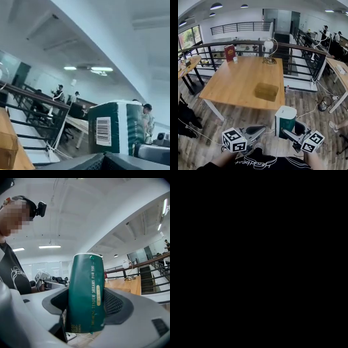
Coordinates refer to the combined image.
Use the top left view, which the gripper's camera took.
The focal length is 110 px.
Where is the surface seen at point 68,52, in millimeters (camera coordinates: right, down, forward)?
(-916, -1737, 5955)

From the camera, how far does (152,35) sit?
2.712 meters

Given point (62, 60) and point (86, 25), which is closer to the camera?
point (86, 25)

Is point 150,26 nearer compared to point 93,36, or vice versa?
point 93,36

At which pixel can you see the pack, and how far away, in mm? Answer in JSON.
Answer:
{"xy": [115, 127], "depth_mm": 146}

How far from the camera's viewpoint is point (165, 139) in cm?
19.7

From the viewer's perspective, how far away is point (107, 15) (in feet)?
7.025

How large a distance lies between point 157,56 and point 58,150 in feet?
13.494

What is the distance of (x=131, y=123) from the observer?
15.5cm

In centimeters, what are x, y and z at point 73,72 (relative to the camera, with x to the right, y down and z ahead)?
(-76.2, -81.2, 724.9)

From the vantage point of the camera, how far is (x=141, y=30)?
9.068ft

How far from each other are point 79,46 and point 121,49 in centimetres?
271.0

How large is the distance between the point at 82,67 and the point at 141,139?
5.963 m

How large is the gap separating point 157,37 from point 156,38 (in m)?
0.057

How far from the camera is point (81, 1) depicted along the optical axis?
170.4 cm

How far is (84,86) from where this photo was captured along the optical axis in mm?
6395

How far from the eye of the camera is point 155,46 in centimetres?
299.8

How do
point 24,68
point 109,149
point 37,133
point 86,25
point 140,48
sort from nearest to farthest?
point 109,149 → point 86,25 → point 37,133 → point 140,48 → point 24,68
